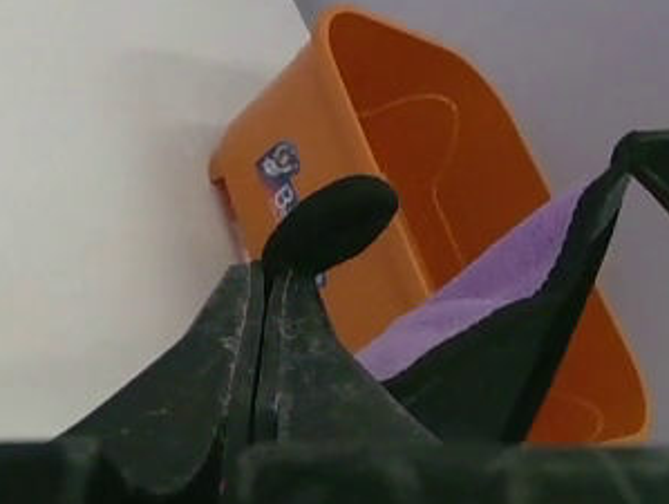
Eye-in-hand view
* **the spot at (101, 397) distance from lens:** 0.541m
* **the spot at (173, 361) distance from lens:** 0.099m
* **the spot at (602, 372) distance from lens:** 0.760m
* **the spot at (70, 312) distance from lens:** 0.553m
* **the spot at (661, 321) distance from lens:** 0.864m
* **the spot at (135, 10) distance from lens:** 0.747m
